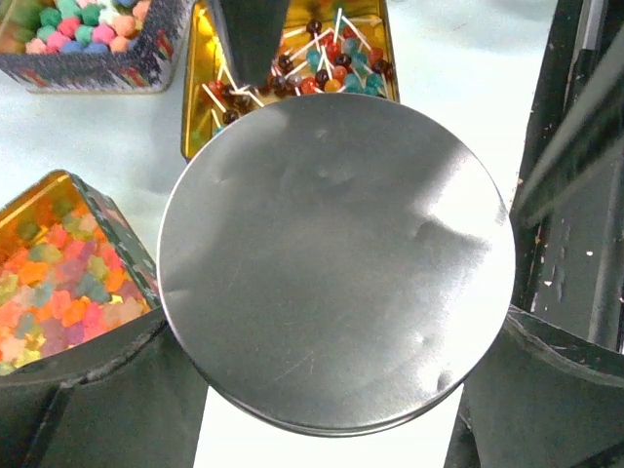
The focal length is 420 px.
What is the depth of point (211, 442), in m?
0.30
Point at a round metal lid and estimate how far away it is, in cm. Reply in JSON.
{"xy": [336, 243], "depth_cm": 9.5}
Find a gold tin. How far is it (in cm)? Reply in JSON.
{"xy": [369, 19], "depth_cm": 39.1}
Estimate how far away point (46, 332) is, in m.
0.33
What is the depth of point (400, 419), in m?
0.09
